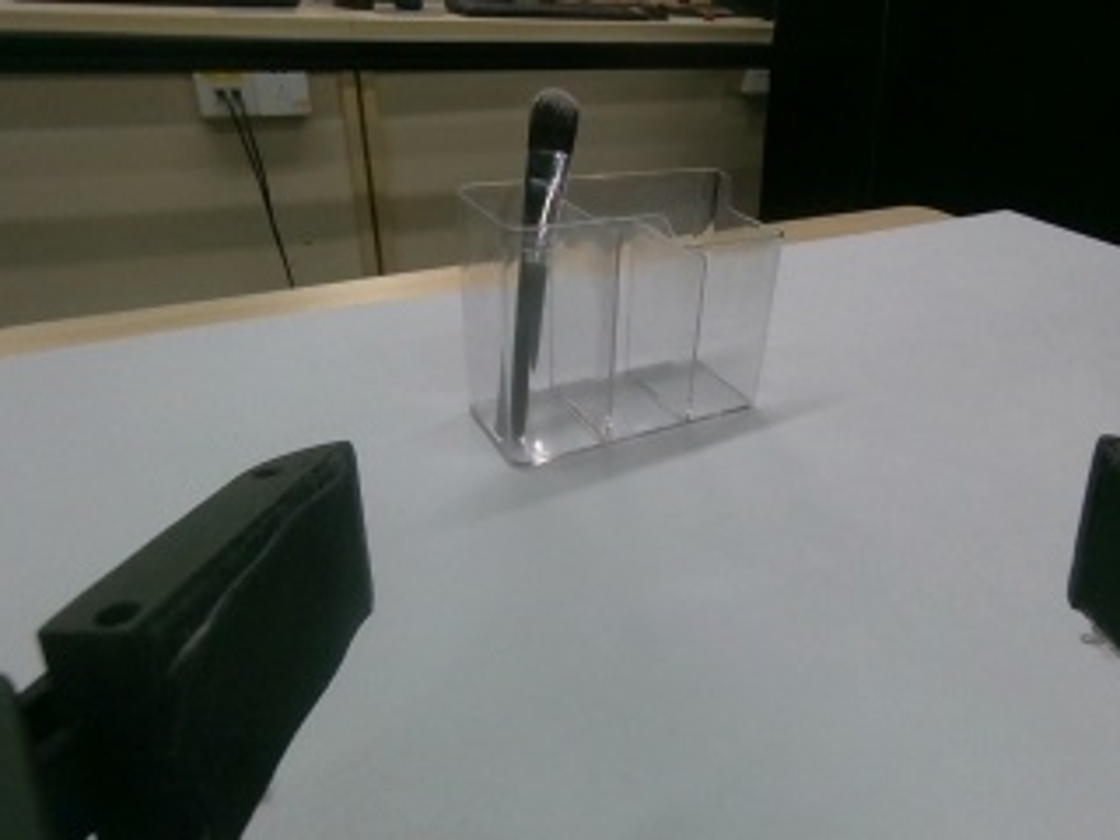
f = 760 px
is the larger makeup brush near (554, 110) down or up from the organizer near (642, 358) in the photo? one word answer
Return JSON. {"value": "up"}
Is the organizer near (642, 358) under 30 centimetres across? Return JSON. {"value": true}
